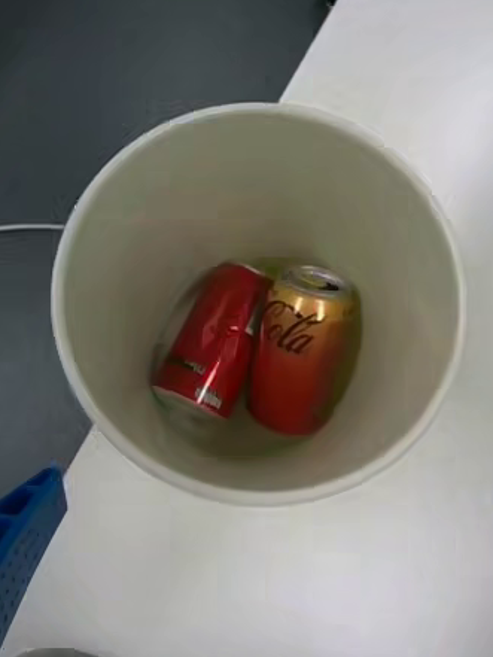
Is pixel (142, 516) or the can at pixel (303, 344) the nearer one? Use a full sentence. Between the can at pixel (303, 344) and pixel (142, 516), the nearer to the camera turns out to be the can at pixel (303, 344).
Camera distance of pixel (252, 219)? Report lengths in cm. Round it. Use a full sentence. From the lens, pixel (252, 219) is about 43 cm away.
Where along the depth axis is pixel (319, 11), counting from the camera? Report lengths in cm. Round it. Use a full sentence. Relative to the camera, pixel (319, 11) sits at a depth of 151 cm.
